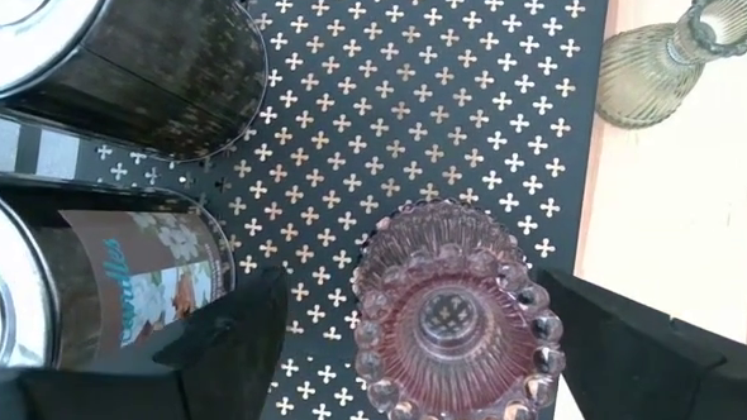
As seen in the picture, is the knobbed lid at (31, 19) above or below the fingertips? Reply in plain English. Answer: In the picture, the knobbed lid at (31, 19) is above the fingertips.
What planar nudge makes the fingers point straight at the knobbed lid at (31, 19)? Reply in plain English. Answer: Shift it 91 mm to the left and 66 mm up.
